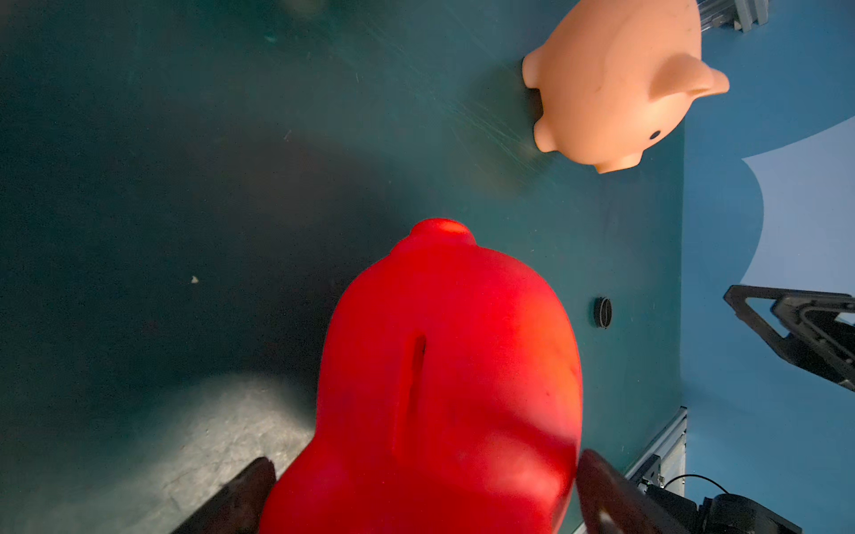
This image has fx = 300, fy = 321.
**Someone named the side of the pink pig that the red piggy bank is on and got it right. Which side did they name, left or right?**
Left

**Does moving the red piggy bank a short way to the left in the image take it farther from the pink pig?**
Yes

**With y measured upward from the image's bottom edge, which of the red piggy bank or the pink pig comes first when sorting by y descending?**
The pink pig

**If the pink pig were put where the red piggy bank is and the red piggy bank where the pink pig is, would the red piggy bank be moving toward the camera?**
No

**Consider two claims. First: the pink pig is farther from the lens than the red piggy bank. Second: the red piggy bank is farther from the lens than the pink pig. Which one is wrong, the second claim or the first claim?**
The second claim

